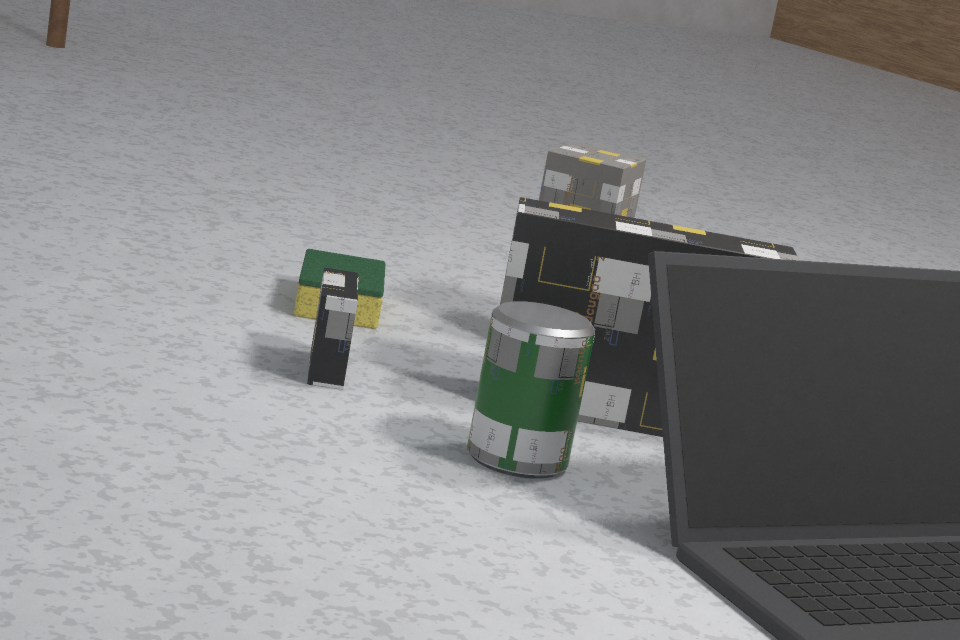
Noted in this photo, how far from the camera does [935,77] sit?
470.6cm

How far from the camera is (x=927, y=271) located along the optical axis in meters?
1.332

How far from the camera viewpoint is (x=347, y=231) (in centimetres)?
192.6

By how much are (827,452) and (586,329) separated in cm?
18.5

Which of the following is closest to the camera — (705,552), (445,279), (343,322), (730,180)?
(705,552)

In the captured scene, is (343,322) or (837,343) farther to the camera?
(343,322)

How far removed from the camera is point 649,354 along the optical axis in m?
1.417

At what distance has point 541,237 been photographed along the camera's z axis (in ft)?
4.585

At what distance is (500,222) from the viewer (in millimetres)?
2108

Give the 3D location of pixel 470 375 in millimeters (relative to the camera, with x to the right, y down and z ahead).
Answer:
(-8, 45, 1502)

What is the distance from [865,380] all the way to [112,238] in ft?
2.515

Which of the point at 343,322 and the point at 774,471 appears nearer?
the point at 774,471

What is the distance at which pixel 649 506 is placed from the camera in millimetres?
1276

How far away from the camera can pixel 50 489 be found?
1116 mm

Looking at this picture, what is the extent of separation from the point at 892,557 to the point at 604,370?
11.47 inches

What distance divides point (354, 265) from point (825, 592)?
2.094 feet

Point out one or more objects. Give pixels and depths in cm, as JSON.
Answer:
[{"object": "box", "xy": [333, 328], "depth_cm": 139.2}]

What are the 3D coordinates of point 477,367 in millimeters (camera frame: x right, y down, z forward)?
(-2, 40, 1528)
